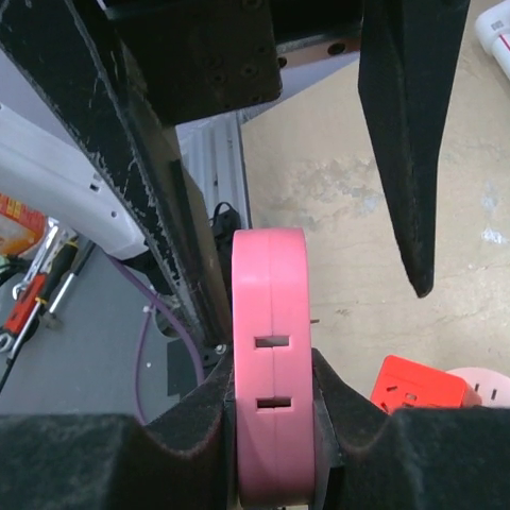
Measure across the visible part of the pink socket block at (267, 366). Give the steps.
True span ≈ 1.5 cm
Edge pixels: (235, 368), (310, 365)
Span in pixels = √((310 − 235)² + (368 − 365)²) = 75 px
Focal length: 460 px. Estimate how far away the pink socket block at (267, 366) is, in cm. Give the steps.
Depth = focal length × true span / span in pixels = 460 × 1.5 / 75 = 9.2 cm
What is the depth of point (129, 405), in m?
0.55
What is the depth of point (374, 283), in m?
0.46
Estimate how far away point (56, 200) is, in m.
0.38
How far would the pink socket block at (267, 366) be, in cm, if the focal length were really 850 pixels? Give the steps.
Depth = focal length × true span / span in pixels = 850 × 1.5 / 75 = 17.0 cm
